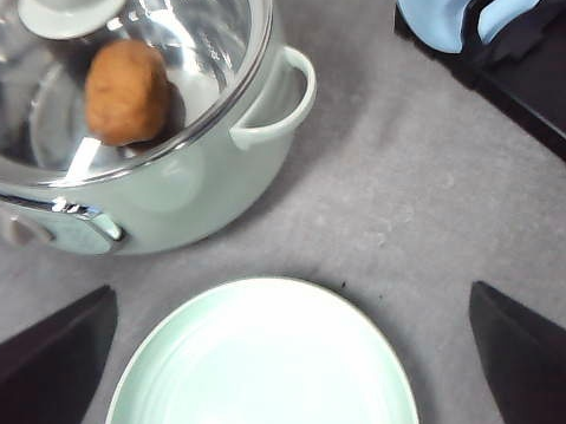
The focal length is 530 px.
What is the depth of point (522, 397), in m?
0.102
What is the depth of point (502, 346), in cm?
10.8
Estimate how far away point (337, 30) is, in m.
0.506
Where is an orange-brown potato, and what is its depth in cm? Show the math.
Location: (127, 95)
Edges: (85, 92), (168, 92)
Size in the image = 168 - 85 = 83 px
True size: about 5.8 cm
Depth = focal length * true size / size in the image = 530 * 5.8 / 83 = 37.0 cm
